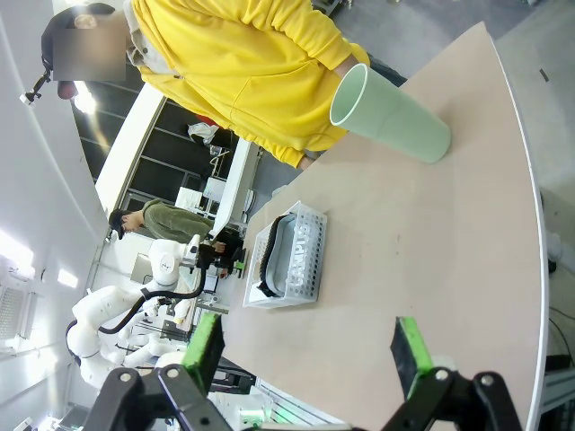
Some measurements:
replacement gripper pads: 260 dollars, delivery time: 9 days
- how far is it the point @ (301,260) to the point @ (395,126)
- about 351 mm
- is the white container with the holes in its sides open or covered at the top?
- open at the top
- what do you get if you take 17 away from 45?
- 45 minus 17 is 28.
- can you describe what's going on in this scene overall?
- a person in a yellow hoodie is by a table that has a light green cup and a white basket on it, with black and green gripper jaws at the edge of the view. behind them there's another person in a dark cap and a white robot arm in a bright indoor workspace. the whole picture looks turned on its side.
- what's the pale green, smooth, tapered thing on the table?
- a cup
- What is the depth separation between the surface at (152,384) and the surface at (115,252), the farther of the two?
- about 5679 mm
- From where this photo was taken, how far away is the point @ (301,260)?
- about 649 mm
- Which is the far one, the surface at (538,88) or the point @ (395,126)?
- the surface at (538,88)
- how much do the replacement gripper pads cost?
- the replacement gripper pads cost 260 dollars.
